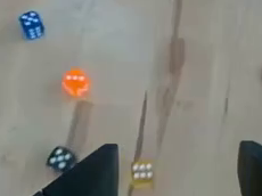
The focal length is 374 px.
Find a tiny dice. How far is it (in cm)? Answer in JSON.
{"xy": [76, 83], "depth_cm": 24.0}
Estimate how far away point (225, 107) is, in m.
0.256
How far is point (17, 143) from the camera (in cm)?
23.2
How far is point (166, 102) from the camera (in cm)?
25.4
